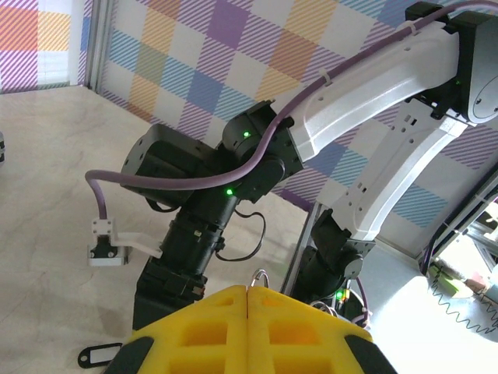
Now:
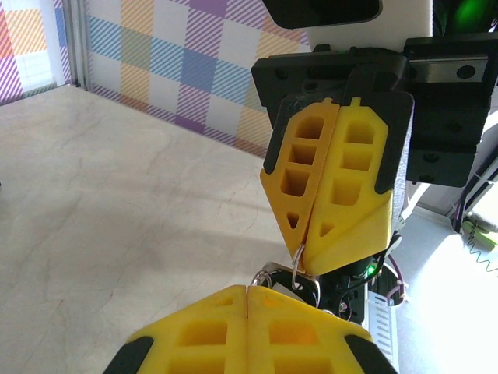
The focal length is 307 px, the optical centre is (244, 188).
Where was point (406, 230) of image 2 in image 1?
[377, 266]
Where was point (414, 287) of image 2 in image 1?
[377, 316]
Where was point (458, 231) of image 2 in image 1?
[425, 273]
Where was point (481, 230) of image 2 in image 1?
[445, 275]
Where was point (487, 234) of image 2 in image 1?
[450, 281]
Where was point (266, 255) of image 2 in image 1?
[243, 265]
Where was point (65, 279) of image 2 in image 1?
[50, 254]
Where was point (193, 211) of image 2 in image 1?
hidden
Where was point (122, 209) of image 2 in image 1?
[114, 202]
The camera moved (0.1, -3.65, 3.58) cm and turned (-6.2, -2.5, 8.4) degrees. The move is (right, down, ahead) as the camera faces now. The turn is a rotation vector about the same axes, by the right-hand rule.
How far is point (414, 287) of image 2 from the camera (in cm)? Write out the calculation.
In image 1: (377, 316)
Lens distortion: small
Without the rotation = (377, 316) rotated by (6.2, 2.5, -8.4) degrees = (403, 260)
Parallax in y = 260 − 287 = -27 px
Pixels from centre = 260 − 188 = 72 px
Depth = (focal length × move down − pixels from centre × move ahead) ÷ parallax = (307 × (-3.65) − 72 × 3.58) ÷ (-27) = (-1120.55 − 257.76) ÷ (-27) = -1378.31 ÷ (-27) = 51.0 cm
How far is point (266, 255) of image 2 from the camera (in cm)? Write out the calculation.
In image 1: (243, 265)
Lens distortion: small
Without the rotation = (243, 265) rotated by (6.2, 2.5, -8.4) degrees = (265, 229)
Parallax in y = 229 − 255 = -26 px
Pixels from centre = 229 − 188 = 41 px
Depth = (focal length × move down − pixels from centre × move ahead) ÷ parallax = (307 × (-3.65) − 41 × 3.58) ÷ (-26) = (-1120.55 − 146.78) ÷ (-26) = -1267.33 ÷ (-26) = 48.7 cm
